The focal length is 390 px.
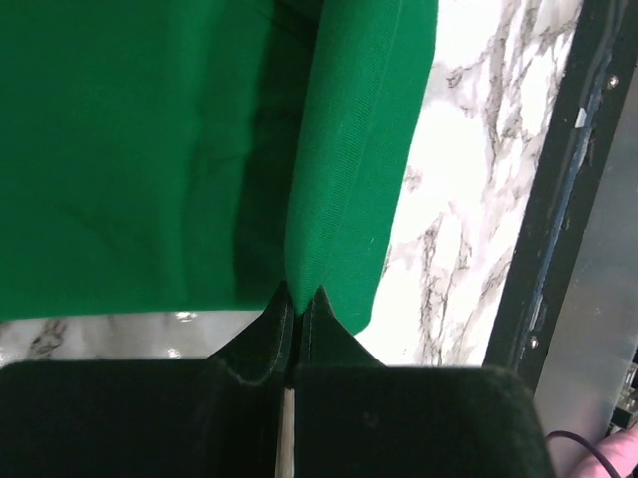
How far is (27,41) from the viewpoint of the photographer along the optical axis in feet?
0.339

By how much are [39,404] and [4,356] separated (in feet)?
0.403

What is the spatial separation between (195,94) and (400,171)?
0.098 m

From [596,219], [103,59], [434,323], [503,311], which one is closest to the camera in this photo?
[103,59]

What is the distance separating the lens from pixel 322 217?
0.410 feet

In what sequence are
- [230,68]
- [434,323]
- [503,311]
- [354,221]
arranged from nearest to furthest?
[230,68], [354,221], [434,323], [503,311]

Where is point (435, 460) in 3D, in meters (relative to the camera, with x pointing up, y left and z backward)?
(-0.016, -0.008, -0.028)

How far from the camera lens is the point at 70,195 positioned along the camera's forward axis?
119mm

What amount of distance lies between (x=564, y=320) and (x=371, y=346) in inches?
11.64

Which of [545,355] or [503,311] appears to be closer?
[503,311]

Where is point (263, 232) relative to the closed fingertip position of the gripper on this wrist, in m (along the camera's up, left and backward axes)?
(0.023, 0.017, -0.010)

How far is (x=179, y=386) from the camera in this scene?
3.2cm

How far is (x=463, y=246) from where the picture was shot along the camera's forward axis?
0.264 meters

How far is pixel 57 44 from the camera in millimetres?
107

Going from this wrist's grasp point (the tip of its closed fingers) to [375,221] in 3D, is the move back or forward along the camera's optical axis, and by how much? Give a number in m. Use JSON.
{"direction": "forward", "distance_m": 0.031}

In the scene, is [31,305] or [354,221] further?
[354,221]

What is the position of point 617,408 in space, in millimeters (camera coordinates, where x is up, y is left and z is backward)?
(-297, -531, -694)

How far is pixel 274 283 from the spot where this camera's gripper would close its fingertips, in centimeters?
2.4

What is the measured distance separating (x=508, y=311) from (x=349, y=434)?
344 mm

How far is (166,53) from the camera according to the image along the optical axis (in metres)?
0.121

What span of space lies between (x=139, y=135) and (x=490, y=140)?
0.698 feet

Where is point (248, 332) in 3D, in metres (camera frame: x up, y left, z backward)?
(-0.021, 0.018, -0.095)

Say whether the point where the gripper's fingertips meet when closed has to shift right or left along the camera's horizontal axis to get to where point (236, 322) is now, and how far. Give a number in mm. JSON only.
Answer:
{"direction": "left", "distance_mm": 31}

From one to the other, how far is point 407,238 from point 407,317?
54 mm

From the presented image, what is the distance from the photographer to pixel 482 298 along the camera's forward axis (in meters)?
0.299

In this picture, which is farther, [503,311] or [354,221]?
[503,311]

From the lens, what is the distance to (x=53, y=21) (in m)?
0.105
